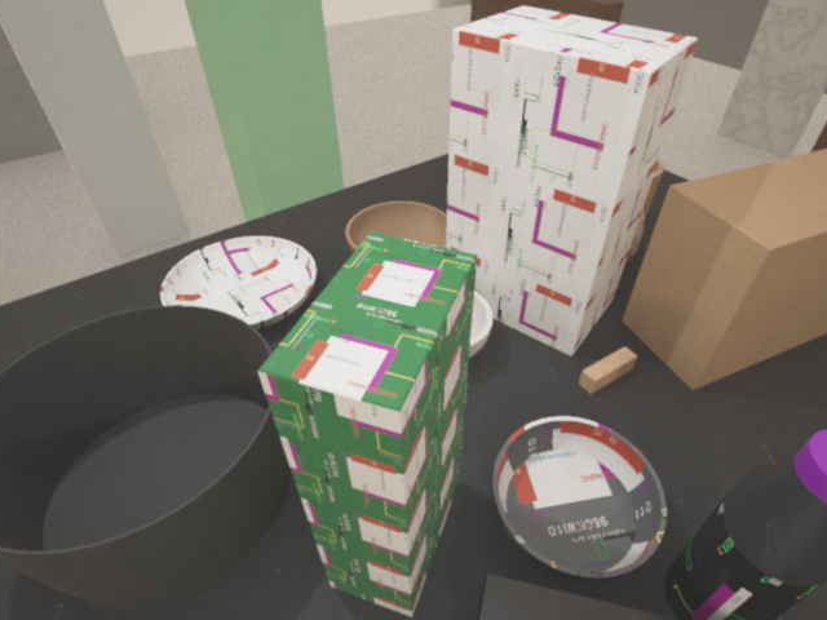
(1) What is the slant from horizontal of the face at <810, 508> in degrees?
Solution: 67 deg
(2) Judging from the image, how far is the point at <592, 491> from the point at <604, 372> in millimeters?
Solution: 106 mm
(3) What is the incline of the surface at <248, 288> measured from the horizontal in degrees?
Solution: 0 deg
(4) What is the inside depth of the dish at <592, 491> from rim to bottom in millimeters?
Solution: 26 mm
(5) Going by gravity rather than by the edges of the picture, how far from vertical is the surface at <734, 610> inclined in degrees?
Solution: 0 deg
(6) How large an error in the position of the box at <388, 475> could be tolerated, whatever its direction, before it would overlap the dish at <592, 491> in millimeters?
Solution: 24 mm
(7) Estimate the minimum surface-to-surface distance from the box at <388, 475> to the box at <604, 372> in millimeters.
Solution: 138 mm
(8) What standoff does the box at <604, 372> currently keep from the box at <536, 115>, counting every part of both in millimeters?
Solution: 26 mm
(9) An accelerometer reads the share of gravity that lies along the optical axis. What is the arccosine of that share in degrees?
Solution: 48 deg
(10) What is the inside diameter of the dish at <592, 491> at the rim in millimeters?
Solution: 104 mm
